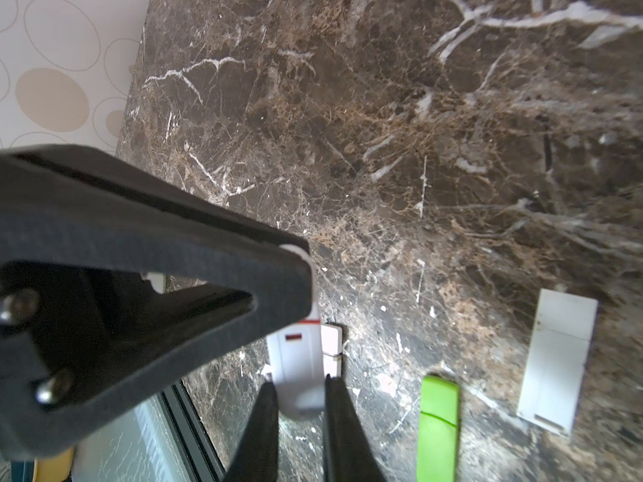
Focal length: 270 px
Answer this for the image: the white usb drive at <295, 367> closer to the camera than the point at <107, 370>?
No
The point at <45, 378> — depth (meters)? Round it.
About 0.06 m
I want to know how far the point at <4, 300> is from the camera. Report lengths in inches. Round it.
About 2 in
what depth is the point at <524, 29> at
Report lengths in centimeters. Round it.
About 15 cm
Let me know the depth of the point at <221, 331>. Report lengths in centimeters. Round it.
About 7 cm
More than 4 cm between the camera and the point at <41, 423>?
Yes
